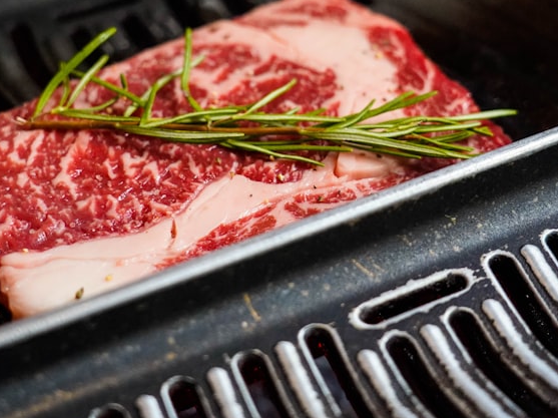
Actual length of the rosemary sprig at column 250, row 116, please.
Answer:
Around 135 millimetres
what is distance of the grill slot opening at column 548, row 326 to the camera
Answer:
Around 384 millimetres
the depth at the rosemary sprig at column 250, row 116?
Answer:
Around 404 millimetres
